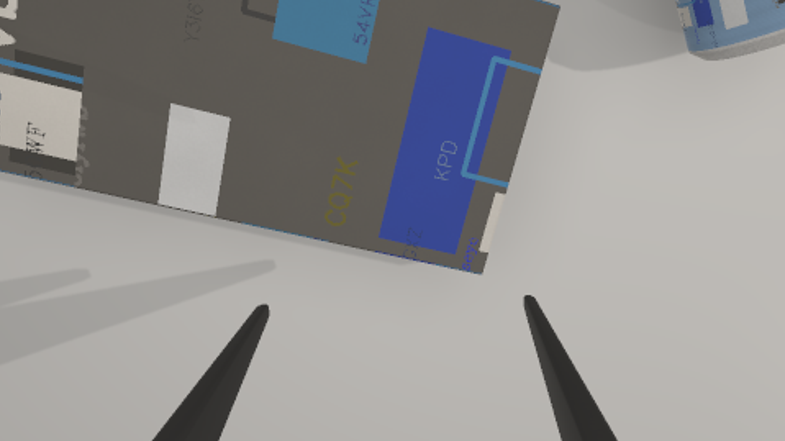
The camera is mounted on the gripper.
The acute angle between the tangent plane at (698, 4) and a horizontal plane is 81°.
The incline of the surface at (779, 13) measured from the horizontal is 34°.
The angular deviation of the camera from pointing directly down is 14°.
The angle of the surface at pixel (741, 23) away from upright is 36°.
